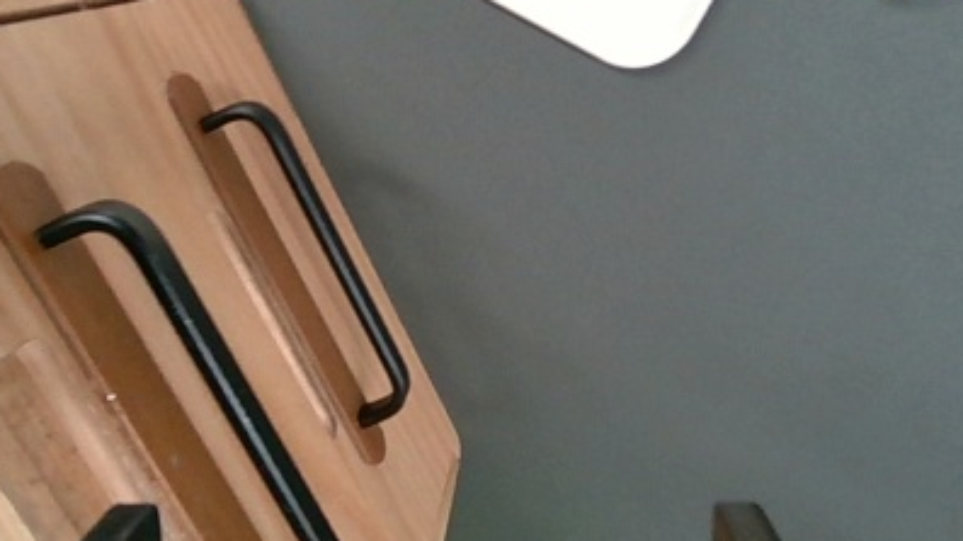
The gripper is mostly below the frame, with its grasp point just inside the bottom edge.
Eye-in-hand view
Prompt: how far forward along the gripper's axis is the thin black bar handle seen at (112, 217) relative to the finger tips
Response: ~0.13 meters

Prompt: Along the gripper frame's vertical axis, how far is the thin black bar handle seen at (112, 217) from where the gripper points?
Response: up 0.03 meters

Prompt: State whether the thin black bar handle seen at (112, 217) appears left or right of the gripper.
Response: left

